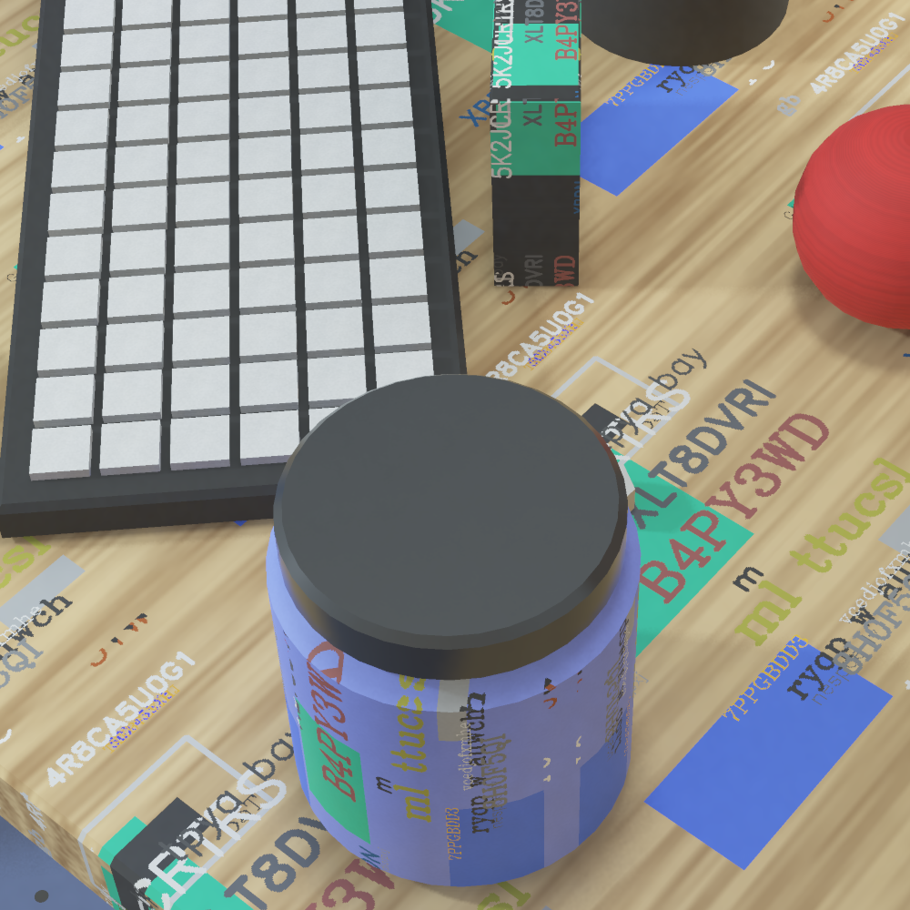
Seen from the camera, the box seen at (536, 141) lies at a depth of 61.2cm.
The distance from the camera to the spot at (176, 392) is 61.0cm.
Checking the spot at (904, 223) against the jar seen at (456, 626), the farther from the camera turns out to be the spot at (904, 223).
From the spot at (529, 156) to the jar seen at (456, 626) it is 20.3cm.
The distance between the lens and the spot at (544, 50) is 61.4cm.
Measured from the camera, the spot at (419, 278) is 63.6cm away.
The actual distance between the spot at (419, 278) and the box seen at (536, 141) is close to 5.5cm.
